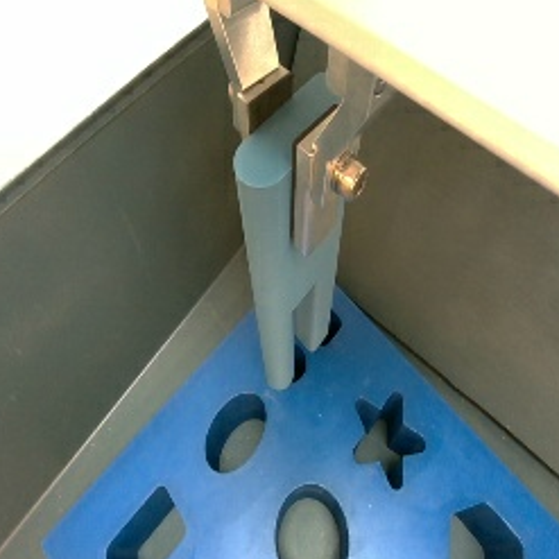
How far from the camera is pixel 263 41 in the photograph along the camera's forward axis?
122 millimetres

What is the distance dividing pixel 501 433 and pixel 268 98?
263 millimetres

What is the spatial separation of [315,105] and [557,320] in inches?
8.59

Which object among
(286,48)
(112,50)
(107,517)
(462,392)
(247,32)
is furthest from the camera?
(286,48)

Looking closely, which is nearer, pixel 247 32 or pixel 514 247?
pixel 247 32

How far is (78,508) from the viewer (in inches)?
8.52

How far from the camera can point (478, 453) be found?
221 millimetres

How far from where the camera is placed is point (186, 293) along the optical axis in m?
0.316

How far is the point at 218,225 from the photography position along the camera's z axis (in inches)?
12.60

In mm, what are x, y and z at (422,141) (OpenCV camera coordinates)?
(109, -79, 270)

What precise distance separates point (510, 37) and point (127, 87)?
228 millimetres

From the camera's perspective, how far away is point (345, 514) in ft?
0.690

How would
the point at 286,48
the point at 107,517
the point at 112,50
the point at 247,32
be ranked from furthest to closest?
1. the point at 286,48
2. the point at 112,50
3. the point at 107,517
4. the point at 247,32

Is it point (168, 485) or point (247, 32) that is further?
point (168, 485)

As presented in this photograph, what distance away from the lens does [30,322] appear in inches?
8.90

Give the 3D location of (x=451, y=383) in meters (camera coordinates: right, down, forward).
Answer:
(0.138, 0.063, 0.285)

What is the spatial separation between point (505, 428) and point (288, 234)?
234 millimetres

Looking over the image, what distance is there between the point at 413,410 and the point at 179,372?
186 millimetres

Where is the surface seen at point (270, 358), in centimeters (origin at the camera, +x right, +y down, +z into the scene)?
(-0.5, 3.4, 20.3)

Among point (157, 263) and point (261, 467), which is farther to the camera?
point (157, 263)

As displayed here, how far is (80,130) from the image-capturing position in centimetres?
21.6

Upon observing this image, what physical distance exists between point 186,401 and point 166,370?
0.070 m

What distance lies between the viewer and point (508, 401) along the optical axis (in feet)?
0.866
